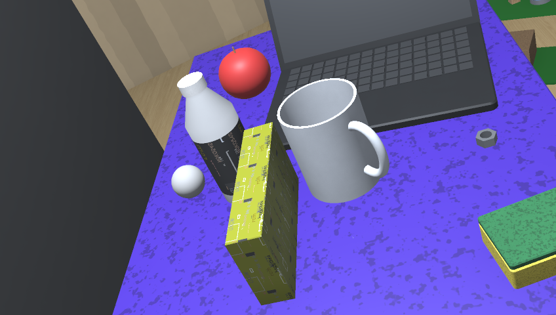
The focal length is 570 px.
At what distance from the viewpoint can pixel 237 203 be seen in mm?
541

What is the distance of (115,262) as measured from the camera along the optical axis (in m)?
0.960

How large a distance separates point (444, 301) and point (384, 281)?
0.059 metres

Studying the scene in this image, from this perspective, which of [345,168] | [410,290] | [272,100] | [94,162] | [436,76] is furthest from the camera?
[94,162]

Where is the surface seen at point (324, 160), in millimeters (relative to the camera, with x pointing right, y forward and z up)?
(48, 589, -3)

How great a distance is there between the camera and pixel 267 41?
1.036 metres

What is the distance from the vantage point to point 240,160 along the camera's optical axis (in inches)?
23.46

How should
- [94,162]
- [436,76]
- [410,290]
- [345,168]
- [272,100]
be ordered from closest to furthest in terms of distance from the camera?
[410,290]
[345,168]
[436,76]
[272,100]
[94,162]

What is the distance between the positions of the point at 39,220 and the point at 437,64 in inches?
23.25

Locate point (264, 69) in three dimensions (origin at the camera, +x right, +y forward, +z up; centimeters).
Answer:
(-2.0, 85.1, 13.1)

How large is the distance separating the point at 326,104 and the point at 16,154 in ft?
1.483

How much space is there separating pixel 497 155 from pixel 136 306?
0.416 m

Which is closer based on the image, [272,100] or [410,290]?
[410,290]

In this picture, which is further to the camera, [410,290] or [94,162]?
[94,162]

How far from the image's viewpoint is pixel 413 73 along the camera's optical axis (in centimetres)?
75.0

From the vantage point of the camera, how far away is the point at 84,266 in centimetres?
87.4

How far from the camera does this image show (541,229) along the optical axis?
0.461 m

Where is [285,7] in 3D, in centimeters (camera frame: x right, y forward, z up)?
(1.2, 87.1, 23.0)

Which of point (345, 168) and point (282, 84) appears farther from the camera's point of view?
point (282, 84)

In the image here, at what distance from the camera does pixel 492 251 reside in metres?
0.486

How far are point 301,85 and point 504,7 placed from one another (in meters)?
1.263

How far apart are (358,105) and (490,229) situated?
0.598 ft

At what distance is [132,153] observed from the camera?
1.119 m
